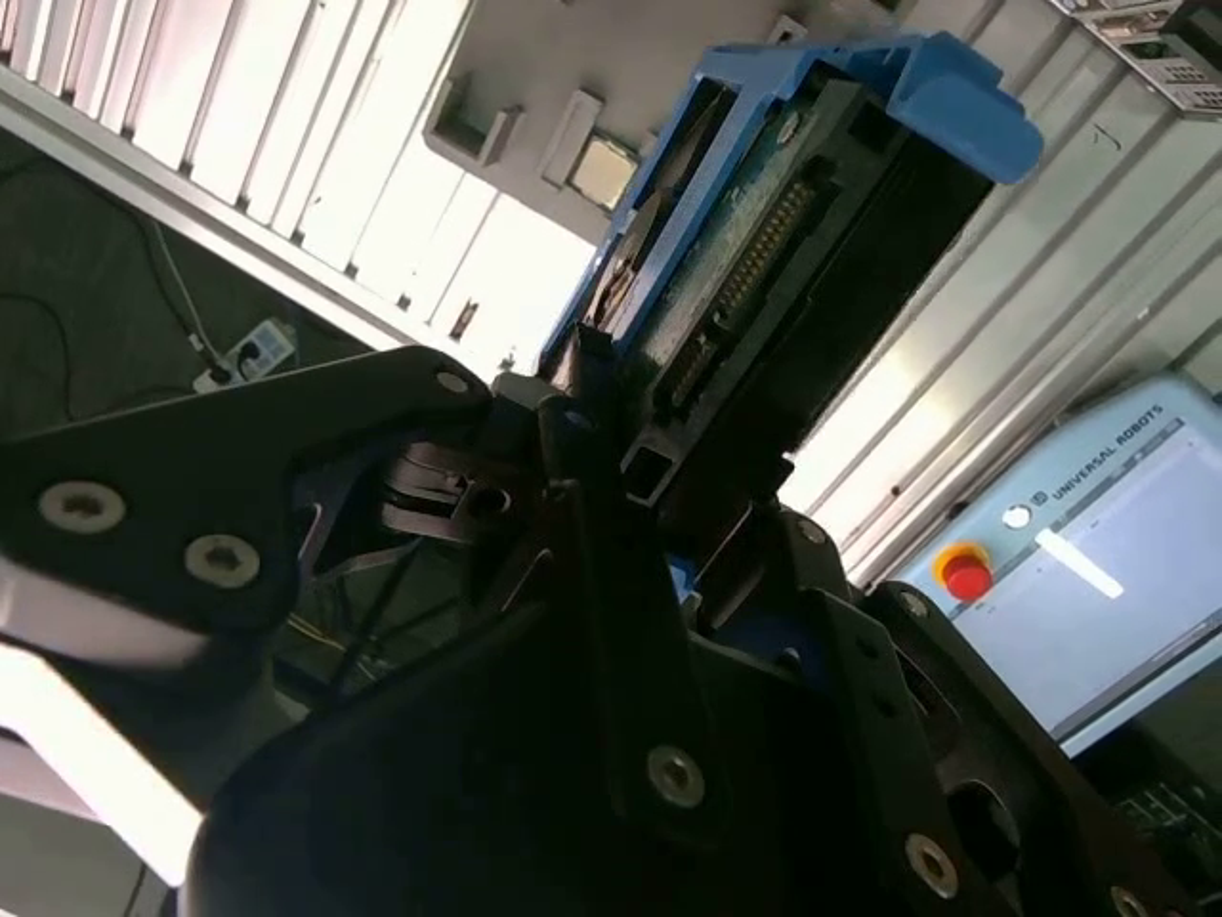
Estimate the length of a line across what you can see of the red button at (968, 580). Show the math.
True size ≈ 3.0 cm
Edge pixels: (956, 557), (977, 598)
Apparent size = √((977 - 956)² + (598 - 557)²) = 46 px
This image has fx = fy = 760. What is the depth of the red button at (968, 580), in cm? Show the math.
Depth = focal length × true size / apparent size = 760 × 3.0 / 46 = 49.6 cm
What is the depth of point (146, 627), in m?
0.062
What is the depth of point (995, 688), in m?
0.106
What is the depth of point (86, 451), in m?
0.071
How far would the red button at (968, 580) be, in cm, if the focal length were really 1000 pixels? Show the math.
Depth = focal length × true size / apparent size = 1000 × 3.0 / 46 = 65.2 cm
